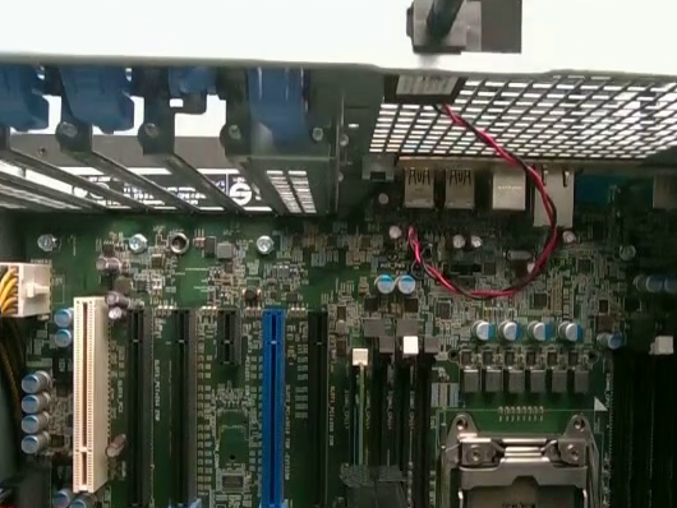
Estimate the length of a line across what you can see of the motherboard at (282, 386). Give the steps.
Real size ≈ 26.8 cm
Opposite edges: (38, 404), (612, 362)
Apparent size = √((612 - 38)² + (404 - 362)²) = 576 px
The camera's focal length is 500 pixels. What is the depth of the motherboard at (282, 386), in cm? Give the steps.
Distance = focal length × real size / apparent size = 500 × 26.8 / 576 = 23.3 cm
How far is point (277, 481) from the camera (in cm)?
22.8
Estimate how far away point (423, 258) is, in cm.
23.5
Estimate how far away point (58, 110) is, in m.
0.122
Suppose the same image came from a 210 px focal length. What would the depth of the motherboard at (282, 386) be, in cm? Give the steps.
Distance = focal length × real size / apparent size = 210 × 26.8 / 576 = 9.8 cm
